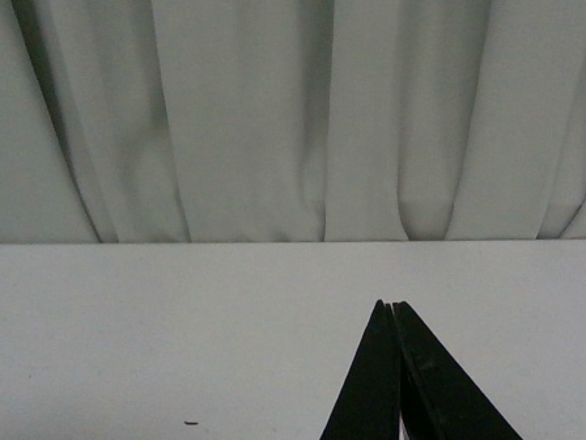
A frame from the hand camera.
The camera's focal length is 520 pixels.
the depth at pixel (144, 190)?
21.5 inches
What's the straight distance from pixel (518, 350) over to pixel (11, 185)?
20.0 inches
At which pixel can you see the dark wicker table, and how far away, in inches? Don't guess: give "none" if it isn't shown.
none
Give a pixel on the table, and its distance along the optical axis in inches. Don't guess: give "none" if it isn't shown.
(68, 333), 18.9 inches
